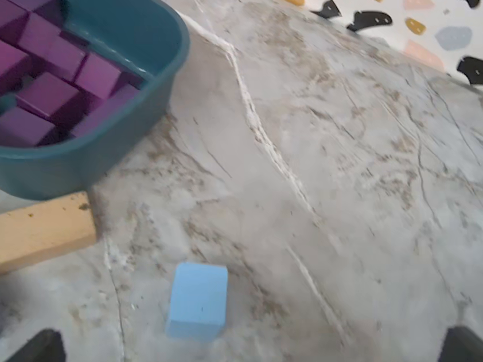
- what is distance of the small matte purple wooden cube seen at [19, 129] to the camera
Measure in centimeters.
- 23.9cm.
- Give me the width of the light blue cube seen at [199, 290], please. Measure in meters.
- 0.029m.
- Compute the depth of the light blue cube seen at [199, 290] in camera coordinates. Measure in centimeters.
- 20.8cm.
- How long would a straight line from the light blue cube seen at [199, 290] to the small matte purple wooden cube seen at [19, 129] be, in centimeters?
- 14.5cm.
